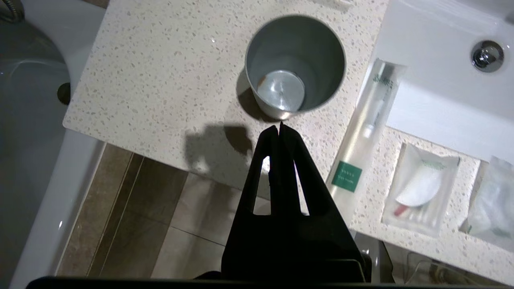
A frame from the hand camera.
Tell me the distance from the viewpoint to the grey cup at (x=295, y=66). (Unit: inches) The grey cup at (x=295, y=66) sits about 11.4 inches away.
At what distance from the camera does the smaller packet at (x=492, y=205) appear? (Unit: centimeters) The depth is 29.9 centimeters.
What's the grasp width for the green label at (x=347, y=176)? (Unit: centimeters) Something like 2.7 centimeters.
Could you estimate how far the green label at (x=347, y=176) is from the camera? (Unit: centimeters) The depth is 29.5 centimeters.
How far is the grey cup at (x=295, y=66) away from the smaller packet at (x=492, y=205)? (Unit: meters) Roughly 0.277 meters.
